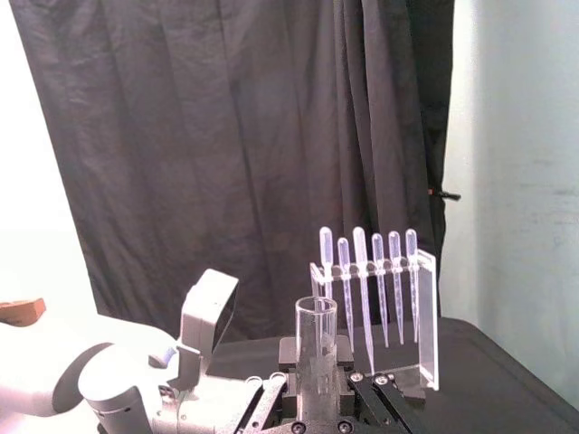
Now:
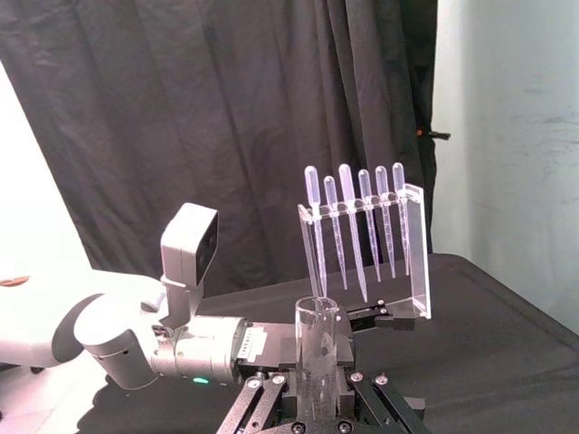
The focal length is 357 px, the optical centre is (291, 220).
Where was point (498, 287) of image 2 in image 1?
[507, 361]
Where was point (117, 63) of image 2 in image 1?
[145, 106]
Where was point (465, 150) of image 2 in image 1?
[475, 212]
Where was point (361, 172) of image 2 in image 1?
[375, 236]
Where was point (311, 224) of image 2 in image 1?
[322, 285]
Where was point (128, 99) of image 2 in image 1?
[151, 139]
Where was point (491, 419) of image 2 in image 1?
out of view
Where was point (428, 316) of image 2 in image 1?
[435, 388]
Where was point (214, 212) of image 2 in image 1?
[235, 281]
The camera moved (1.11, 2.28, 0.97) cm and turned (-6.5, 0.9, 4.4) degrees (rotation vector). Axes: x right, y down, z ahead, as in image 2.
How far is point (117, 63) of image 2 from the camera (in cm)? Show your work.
In image 1: (145, 106)
Lens distortion: small
With the camera's turn undone = (145, 106) rotated by (6.5, -0.9, -4.4) degrees = (122, 71)
Disparity in y = 71 - 63 = 8 px, too small to triangulate
Depth by eye: about 106.8 cm
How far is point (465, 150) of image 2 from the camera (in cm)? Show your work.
In image 1: (475, 212)
Lens distortion: small
With the camera's turn undone = (475, 212) rotated by (6.5, -0.9, -4.4) degrees = (467, 157)
Disparity in y = 157 - 150 = 7 px, too small to triangulate
Depth by eye: about 112.1 cm
